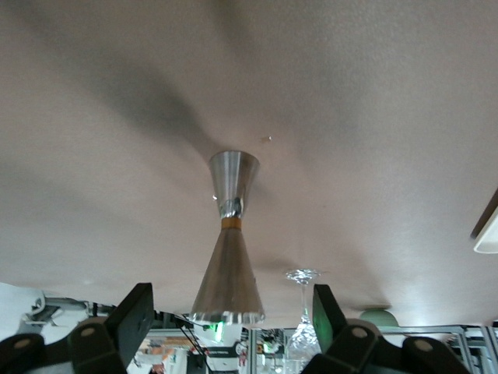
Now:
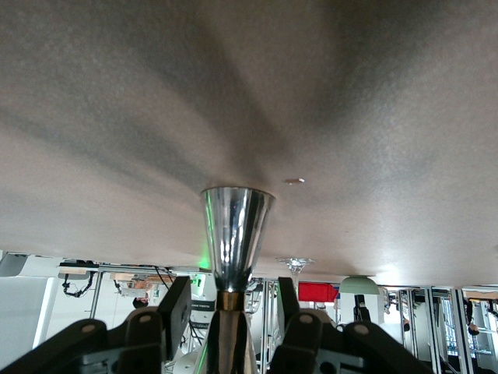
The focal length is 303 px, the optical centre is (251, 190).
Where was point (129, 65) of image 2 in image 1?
[172, 54]
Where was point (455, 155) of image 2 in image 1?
[348, 100]
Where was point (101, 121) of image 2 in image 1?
[154, 93]
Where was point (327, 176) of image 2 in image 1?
[285, 131]
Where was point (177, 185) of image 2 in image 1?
[193, 154]
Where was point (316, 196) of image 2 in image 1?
[286, 156]
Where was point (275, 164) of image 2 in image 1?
[251, 122]
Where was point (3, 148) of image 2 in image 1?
[95, 124]
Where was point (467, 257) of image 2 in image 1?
[447, 244]
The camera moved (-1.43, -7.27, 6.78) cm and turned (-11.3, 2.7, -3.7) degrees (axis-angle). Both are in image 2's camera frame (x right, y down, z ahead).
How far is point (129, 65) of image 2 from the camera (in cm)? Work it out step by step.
Same point in image 1: (172, 54)
Lens distortion: small
Without the rotation = (172, 54) rotated by (11.3, -2.7, 3.7) degrees = (158, -35)
Disparity in y = -35 - 65 = -100 px
Pixels from centre = -35 - 190 = -225 px
Depth = (focal length * move down - pixels from centre * move ahead) / disparity = (303 * (-7.27) - (-225) * 6.78) / (-100) = (-2202.81 - (-1525.5)) / (-100) = -677.31 / (-100) = 6.8 cm
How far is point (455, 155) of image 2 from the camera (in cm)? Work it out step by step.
Same point in image 1: (348, 100)
Lens distortion: small
Without the rotation = (348, 100) rotated by (11.3, -2.7, 3.7) degrees = (348, 39)
Disparity in y = 39 - 155 = -116 px
Pixels from centre = 39 - 190 = -151 px
Depth = (focal length * move down - pixels from centre * move ahead) / disparity = (303 * (-7.27) - (-151) * 6.78) / (-116) = (-2202.81 - (-1023.78)) / (-116) = -1179.03 / (-116) = 10.2 cm
